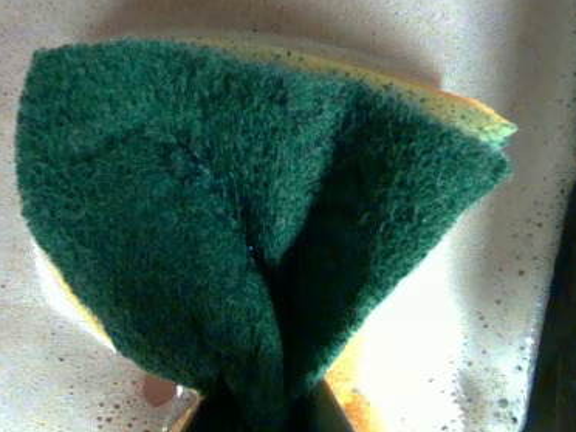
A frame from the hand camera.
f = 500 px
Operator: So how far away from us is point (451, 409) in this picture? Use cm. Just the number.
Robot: 12
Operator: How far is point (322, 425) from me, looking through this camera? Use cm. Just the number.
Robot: 7
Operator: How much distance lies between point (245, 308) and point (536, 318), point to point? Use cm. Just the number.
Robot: 7
